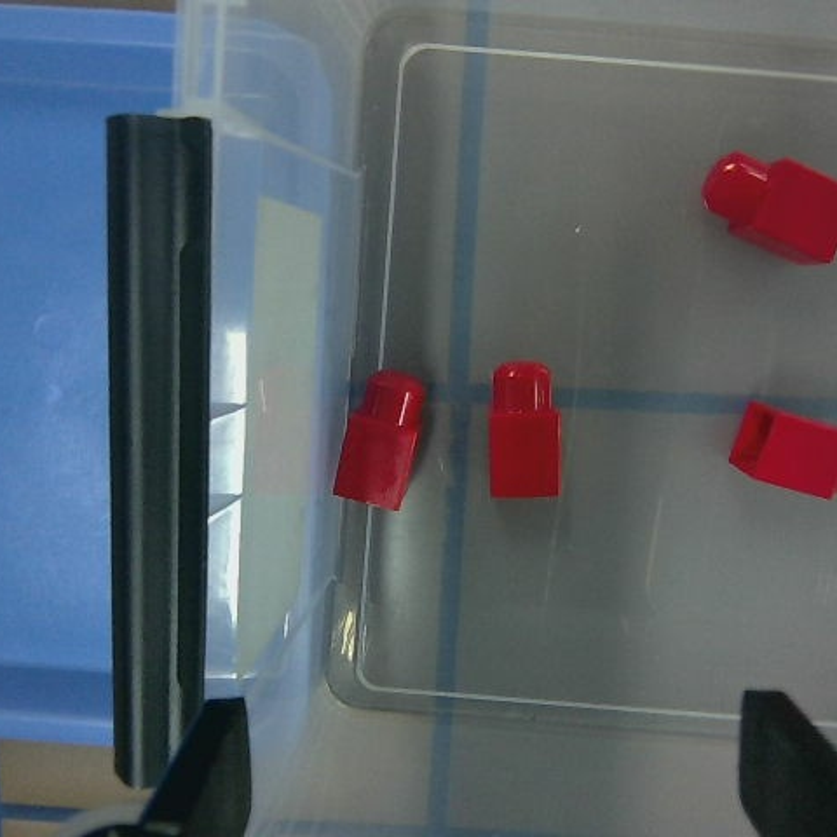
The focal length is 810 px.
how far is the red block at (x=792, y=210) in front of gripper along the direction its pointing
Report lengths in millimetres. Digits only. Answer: 187
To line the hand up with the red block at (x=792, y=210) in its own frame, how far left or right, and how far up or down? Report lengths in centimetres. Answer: 13.6 right, 12.4 up
